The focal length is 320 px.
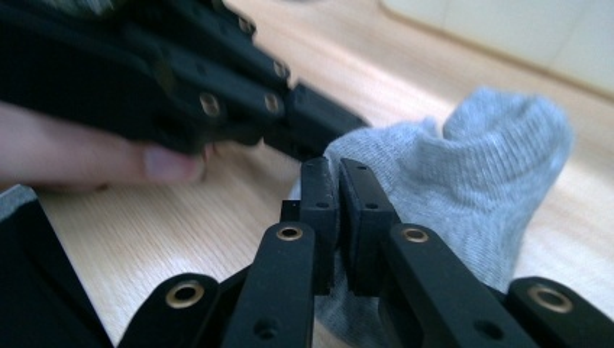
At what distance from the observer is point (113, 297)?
4.77 inches

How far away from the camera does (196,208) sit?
139 mm

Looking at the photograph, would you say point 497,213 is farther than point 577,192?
No

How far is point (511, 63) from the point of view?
164 millimetres

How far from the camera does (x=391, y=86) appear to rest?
0.17 metres

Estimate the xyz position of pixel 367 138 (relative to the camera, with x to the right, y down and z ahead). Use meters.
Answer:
(0.019, -0.011, 0.098)

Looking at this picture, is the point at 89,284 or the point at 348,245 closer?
the point at 348,245

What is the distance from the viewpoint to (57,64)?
0.07 metres

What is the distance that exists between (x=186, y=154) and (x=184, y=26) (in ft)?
0.14

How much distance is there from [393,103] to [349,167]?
0.268ft

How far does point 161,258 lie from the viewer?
0.13 m

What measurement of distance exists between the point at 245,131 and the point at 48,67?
5.1cm

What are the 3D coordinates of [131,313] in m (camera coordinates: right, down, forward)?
(-0.066, 0.052, 0.117)

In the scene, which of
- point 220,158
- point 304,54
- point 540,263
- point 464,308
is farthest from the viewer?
point 304,54

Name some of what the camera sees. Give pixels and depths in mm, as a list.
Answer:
- sock (478, 158): 82 mm

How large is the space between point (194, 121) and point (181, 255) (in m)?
0.07

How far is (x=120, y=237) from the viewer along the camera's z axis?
13.5 cm

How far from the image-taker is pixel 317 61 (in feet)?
0.60
